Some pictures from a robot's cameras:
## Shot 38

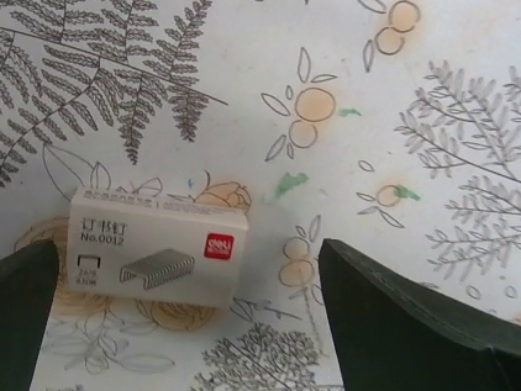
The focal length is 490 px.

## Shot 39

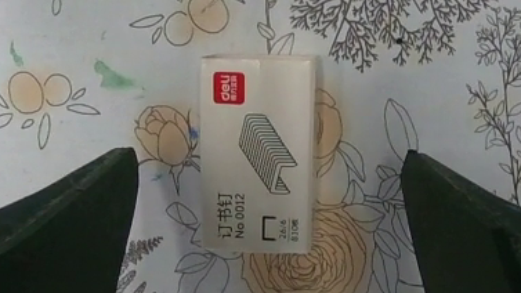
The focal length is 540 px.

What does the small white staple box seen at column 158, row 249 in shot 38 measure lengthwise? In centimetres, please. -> It's 5.3 centimetres long.
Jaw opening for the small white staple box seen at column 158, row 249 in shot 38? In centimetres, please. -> 3.3 centimetres
